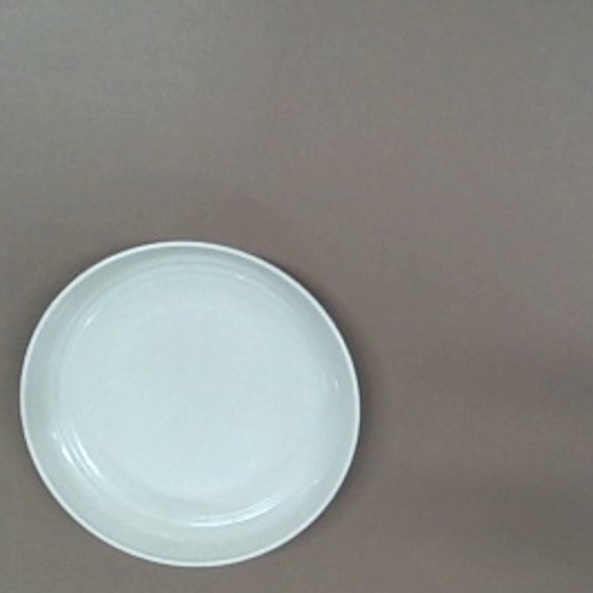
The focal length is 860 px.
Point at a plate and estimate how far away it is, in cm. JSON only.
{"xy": [189, 392], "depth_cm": 52.1}
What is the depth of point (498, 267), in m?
0.51
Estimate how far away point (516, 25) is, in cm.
47.7
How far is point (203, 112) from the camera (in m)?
0.49
